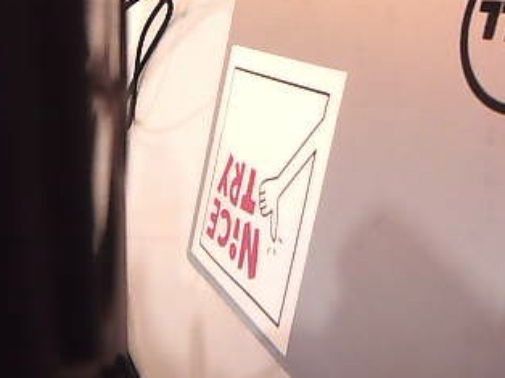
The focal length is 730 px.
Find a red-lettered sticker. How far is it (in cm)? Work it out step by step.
Pixel: (266, 195)
Opposite edges: (234, 305), (288, 59)
Size in pixels = √((288 − 234)² + (305 − 59)²) = 252 px
Real size ≈ 9.2 cm
Distance = focal length × real size ÷ size in pixels = 730 × 9.2 ÷ 252 = 26.7 cm
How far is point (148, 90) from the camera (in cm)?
48.0
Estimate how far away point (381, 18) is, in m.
0.205
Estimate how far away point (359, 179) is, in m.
0.204
